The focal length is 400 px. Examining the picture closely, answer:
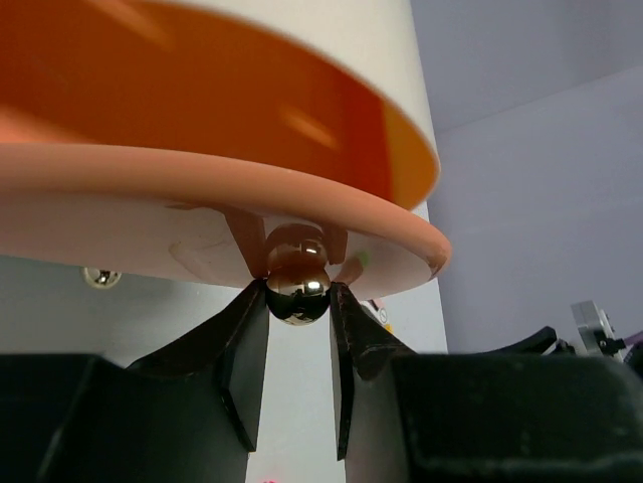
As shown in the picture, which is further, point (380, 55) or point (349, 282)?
point (349, 282)

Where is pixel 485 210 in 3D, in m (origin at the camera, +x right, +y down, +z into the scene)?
(0.368, -0.074, 0.842)

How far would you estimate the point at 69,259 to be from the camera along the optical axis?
0.118 meters

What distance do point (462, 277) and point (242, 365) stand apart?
0.836 meters

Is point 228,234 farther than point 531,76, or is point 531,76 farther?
point 531,76

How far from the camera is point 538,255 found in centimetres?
77.1

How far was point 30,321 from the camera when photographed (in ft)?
0.821

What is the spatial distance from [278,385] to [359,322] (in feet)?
1.120

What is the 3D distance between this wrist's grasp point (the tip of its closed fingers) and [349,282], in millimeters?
23

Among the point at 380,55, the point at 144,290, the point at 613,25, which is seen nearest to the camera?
the point at 380,55

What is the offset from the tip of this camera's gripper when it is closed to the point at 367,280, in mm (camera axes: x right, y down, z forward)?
(27, -3, 11)

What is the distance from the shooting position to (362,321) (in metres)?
0.101

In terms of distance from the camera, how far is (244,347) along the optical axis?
9.3 centimetres

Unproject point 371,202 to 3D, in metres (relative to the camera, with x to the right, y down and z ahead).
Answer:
(0.015, -0.011, 0.100)

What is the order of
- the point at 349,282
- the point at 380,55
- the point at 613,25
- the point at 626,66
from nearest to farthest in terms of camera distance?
the point at 380,55
the point at 349,282
the point at 613,25
the point at 626,66

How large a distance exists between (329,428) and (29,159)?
0.459 metres

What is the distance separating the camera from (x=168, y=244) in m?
0.106

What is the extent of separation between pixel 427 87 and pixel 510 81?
6.12 inches

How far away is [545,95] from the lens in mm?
781

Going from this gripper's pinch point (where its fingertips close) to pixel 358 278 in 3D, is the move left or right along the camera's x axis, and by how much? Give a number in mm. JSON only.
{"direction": "right", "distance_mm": 23}

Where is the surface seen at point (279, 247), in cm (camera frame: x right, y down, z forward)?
(-1.0, 0.0, 11.3)

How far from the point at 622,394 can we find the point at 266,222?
7.5 centimetres

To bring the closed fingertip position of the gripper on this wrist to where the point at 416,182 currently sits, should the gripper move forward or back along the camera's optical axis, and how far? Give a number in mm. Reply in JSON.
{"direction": "forward", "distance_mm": 37}

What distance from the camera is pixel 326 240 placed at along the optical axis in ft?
0.360

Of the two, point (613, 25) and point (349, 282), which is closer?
point (349, 282)

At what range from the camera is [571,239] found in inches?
29.16

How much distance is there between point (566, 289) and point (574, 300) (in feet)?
0.077
